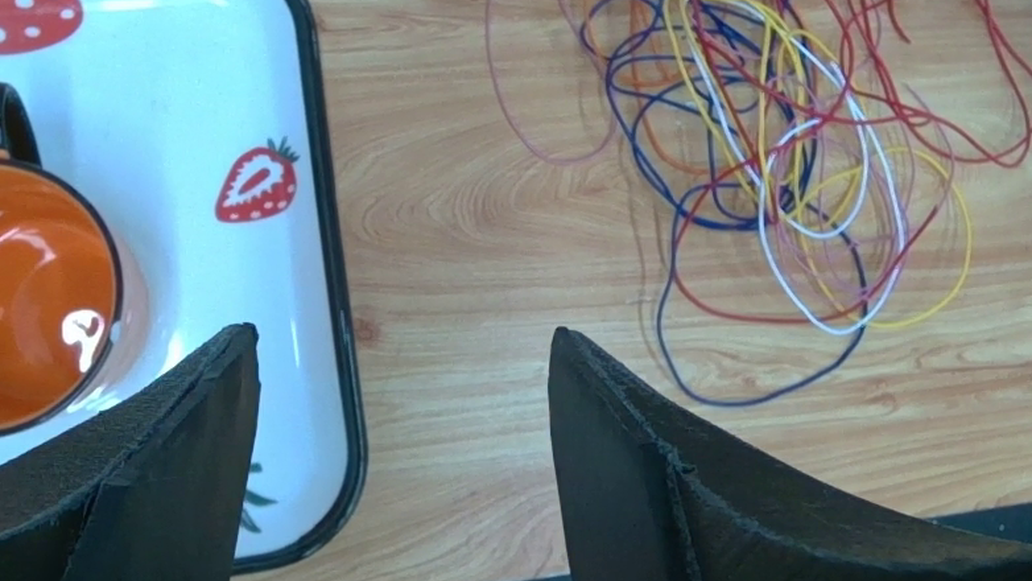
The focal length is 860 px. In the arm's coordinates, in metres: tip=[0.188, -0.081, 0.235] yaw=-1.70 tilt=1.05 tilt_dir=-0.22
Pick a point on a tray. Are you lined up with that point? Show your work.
Tray: at (327, 254)
Going straight down, the gripper lands at: (323, 373)
Error right in the picture ≈ 0.000 m
Error up in the picture ≈ 0.050 m
Picture right, in the arm's axes = (cos(yaw), sin(yaw)) = (cos(-1.70), sin(-1.70)) = (-0.129, -0.992)
Picture up, in the arm's axes = (-sin(yaw), cos(yaw)) = (0.992, -0.129)
Move = error right × picture right + error up × picture up = 0.000 × (-0.129, -0.992) + 0.050 × (0.992, -0.129) = (0.050, -0.006) m
New position = tip + move = (0.188, -0.081) + (0.050, -0.006) = (0.238, -0.087) m
Length of the move = √(0.050² + (-0.006)²) = 0.050 m
Lined up (within 0.02 m)? 0.050 ≥ 0.02, so no
